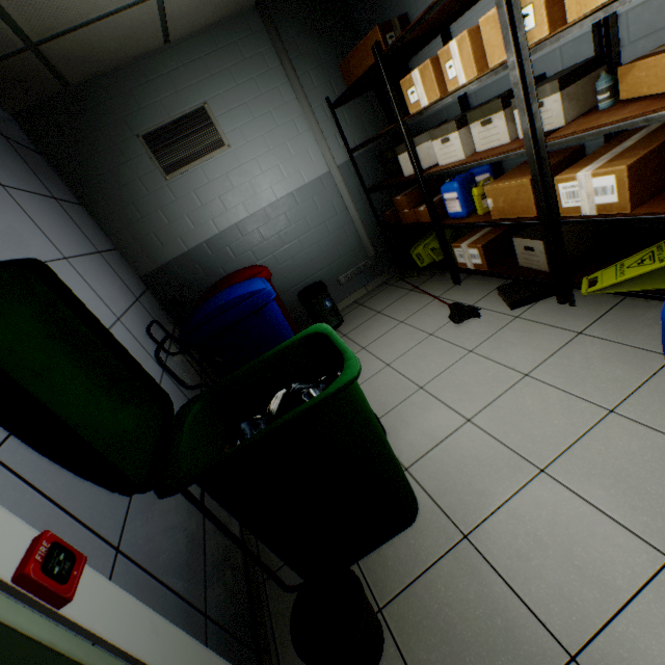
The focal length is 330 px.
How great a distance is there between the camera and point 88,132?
319cm

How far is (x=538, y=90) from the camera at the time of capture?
2.09m

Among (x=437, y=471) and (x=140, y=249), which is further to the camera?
(x=140, y=249)

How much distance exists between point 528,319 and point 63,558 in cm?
292

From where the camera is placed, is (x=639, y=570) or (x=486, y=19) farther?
(x=486, y=19)

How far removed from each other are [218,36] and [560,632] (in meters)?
4.98

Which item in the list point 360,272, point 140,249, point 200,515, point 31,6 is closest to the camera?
point 200,515

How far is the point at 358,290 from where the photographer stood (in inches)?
182

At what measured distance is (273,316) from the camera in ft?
8.82

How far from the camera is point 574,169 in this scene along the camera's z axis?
2.04 m

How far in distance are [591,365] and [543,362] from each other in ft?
0.83

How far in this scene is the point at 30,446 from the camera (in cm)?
96

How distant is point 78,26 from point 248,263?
229 cm

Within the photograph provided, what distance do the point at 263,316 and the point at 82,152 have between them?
8.30ft

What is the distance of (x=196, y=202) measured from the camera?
3660mm

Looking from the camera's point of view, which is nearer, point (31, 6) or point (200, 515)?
point (200, 515)

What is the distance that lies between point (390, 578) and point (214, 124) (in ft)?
13.7

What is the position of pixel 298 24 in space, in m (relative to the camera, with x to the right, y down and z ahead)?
(-0.36, -3.31, 3.57)

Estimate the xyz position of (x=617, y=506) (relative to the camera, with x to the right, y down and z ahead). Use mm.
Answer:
(1187, 724, 1384)

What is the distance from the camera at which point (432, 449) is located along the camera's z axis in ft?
6.66

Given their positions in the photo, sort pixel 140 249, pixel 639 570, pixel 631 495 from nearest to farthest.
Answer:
pixel 639 570
pixel 631 495
pixel 140 249

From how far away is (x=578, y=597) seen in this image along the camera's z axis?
122 centimetres

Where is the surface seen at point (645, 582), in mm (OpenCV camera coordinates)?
(1103, 880, 1171)
